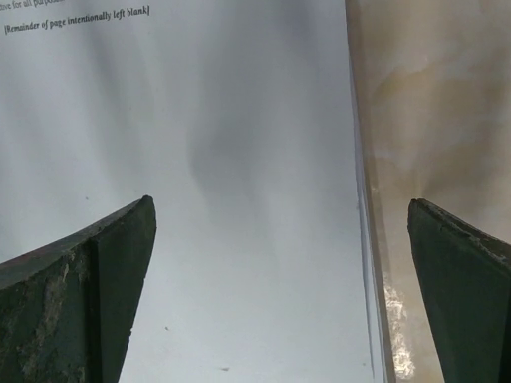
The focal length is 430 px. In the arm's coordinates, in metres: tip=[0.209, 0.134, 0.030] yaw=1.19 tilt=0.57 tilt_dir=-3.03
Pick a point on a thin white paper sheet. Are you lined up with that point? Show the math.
Thin white paper sheet: at (111, 46)
Going straight down, the gripper lands at: (293, 186)
Gap right in the picture: about -0.070 m
Gap up in the picture: about 0.049 m
Picture right, in the arm's axes = (cos(yaw), sin(yaw)) = (cos(1.19), sin(1.19)) = (0.372, 0.928)
Picture up, in the arm's axes = (-sin(yaw), cos(yaw)) = (-0.928, 0.372)
Move = gap right * picture right + gap up * picture up = -0.070 * (0.372, 0.928) + 0.049 * (-0.928, 0.372) = (-0.072, -0.047) m
Target = tip + move = (0.209, 0.134) + (-0.072, -0.047) = (0.137, 0.087) m
Length of the move = sqrt((-0.072)^2 + (-0.047)^2) = 0.086 m
Lined up (within 0.02 m)? 0.086 >= 0.02, so no
